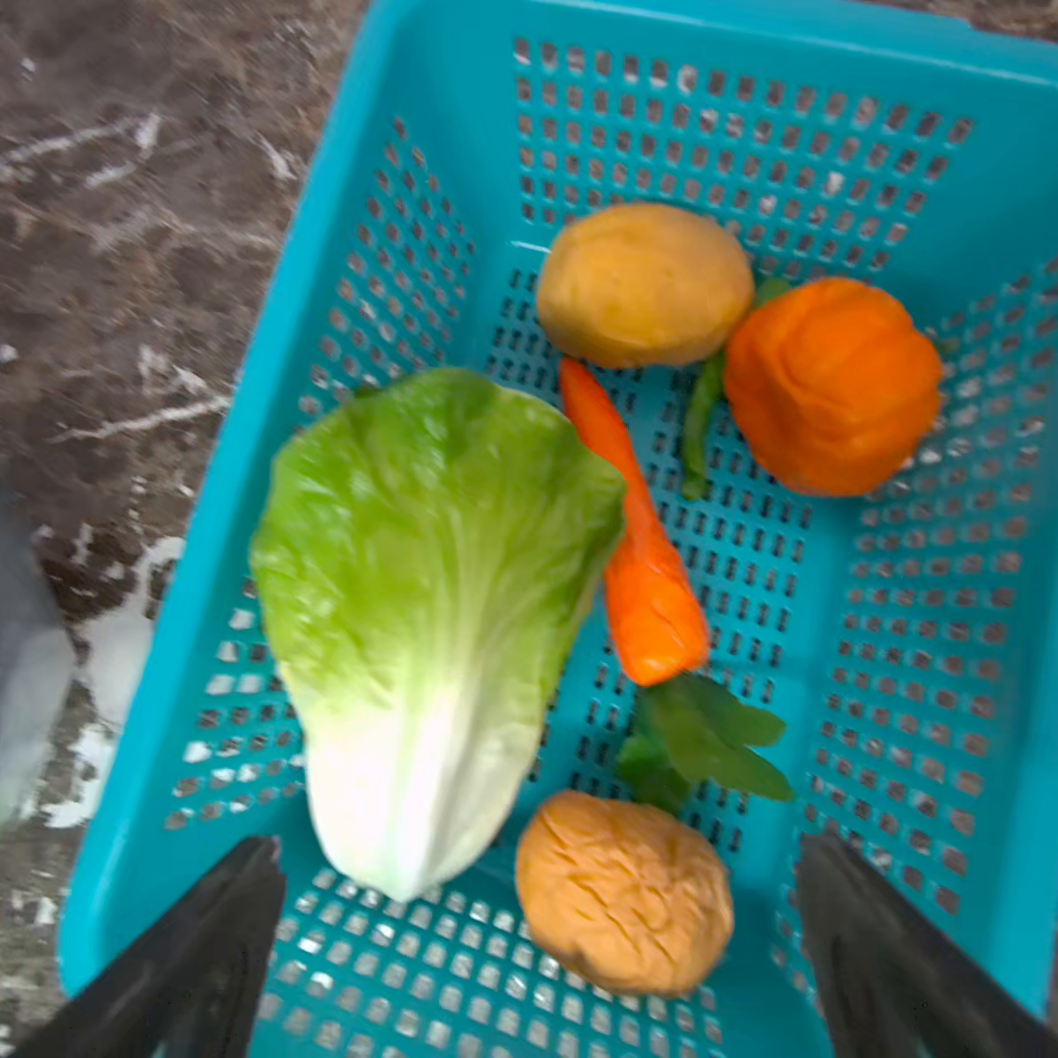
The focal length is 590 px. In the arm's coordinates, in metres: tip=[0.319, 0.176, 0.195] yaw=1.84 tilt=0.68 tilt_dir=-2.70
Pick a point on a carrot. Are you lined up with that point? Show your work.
Carrot: at (658, 626)
Going straight down, the gripper lands at: (582, 730)
Gap right in the image ~ 0.033 m
Gap up in the image ~ 0.042 m
Image right, in the arm's axes = (cos(yaw), sin(yaw)) = (cos(1.84), sin(1.84)) = (-0.266, 0.964)
Image up, in the arm's axes = (-sin(yaw), cos(yaw)) = (-0.964, -0.266)
Move = gap right * image right + gap up * image up = 0.033 * (-0.266, 0.964) + 0.042 * (-0.964, -0.266) = (-0.049, 0.021) m
Target = tip + move = (0.319, 0.176) + (-0.049, 0.021) = (0.270, 0.197) m
Length of the move = sqrt((-0.049)**2 + 0.021**2) = 0.053 m
Lined up (within 0.02 m)? 0.053 >= 0.02, so no
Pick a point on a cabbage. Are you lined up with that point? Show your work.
Cabbage: at (435, 541)
Going straight down, the gripper lands at: (582, 730)
Gap right in the image ~ -0.037 m
Gap up in the image ~ 0.063 m
Image right, in the arm's axes = (cos(yaw), sin(yaw)) = (cos(1.84), sin(1.84)) = (-0.266, 0.964)
Image up, in the arm's axes = (-sin(yaw), cos(yaw)) = (-0.964, -0.266)
Move = gap right * image right + gap up * image up = -0.037 * (-0.266, 0.964) + 0.063 * (-0.964, -0.266) = (-0.051, -0.052) m
Target = tip + move = (0.319, 0.176) + (-0.051, -0.052) = (0.268, 0.124) m
Length of the move = sqrt((-0.051)**2 + (-0.052)**2) = 0.073 m
Lined up (within 0.02 m)? 0.073 >= 0.02, so no
